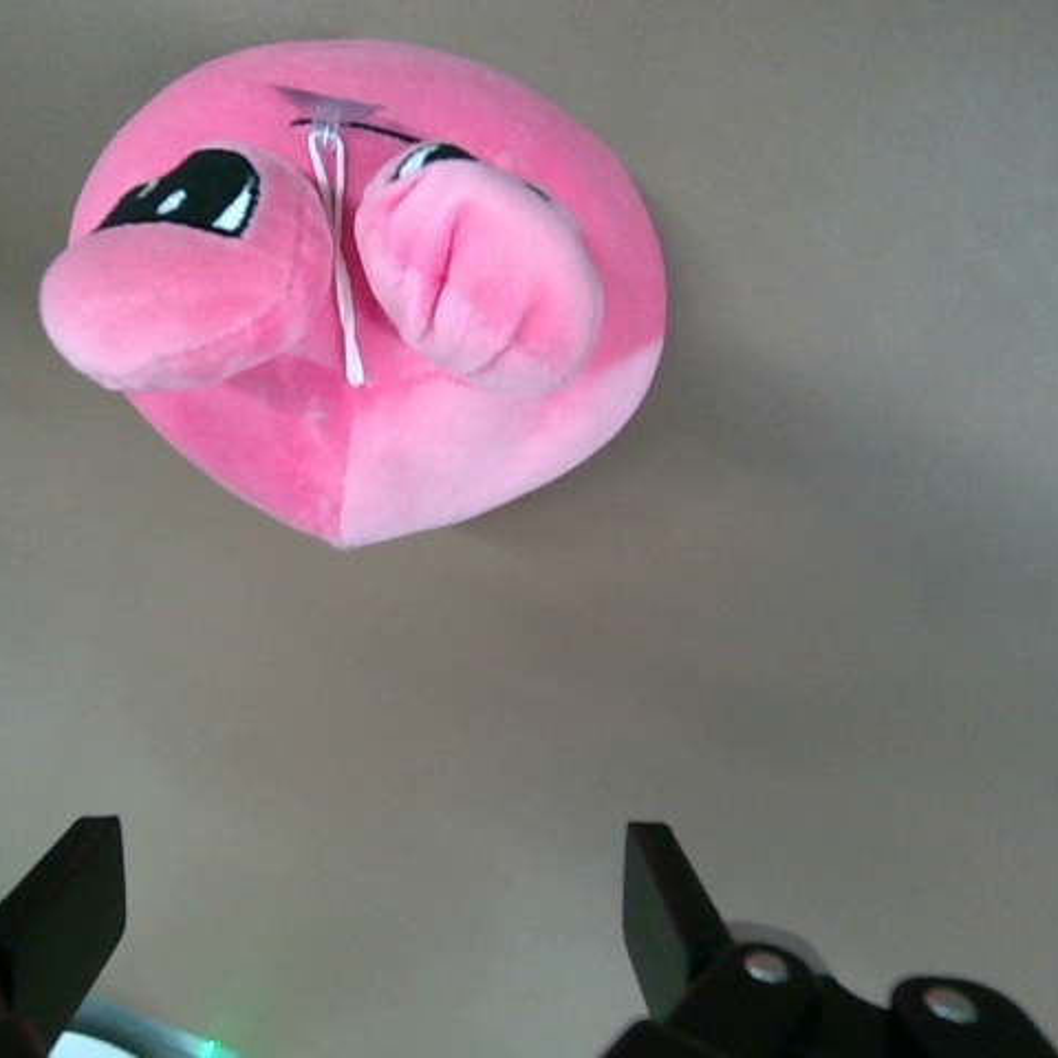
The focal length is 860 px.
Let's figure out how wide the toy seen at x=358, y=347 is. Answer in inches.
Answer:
roughly 6.2 in
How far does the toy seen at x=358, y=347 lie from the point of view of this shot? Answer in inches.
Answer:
It's roughly 7.9 in from the lens.
